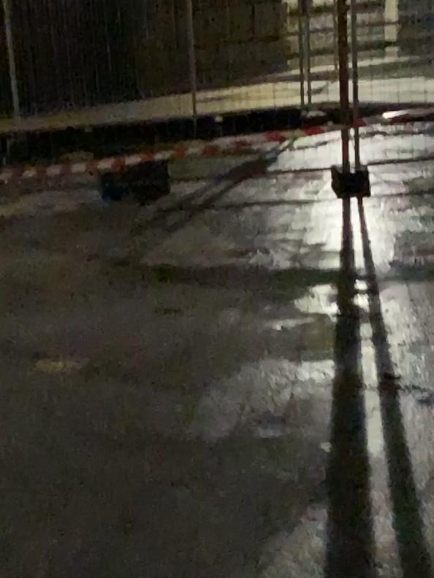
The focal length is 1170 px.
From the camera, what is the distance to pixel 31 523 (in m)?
3.25

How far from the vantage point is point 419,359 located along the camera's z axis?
4.62 meters

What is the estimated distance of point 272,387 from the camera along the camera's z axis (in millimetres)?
4398

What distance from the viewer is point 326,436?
152 inches

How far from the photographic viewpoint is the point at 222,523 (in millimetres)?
3219
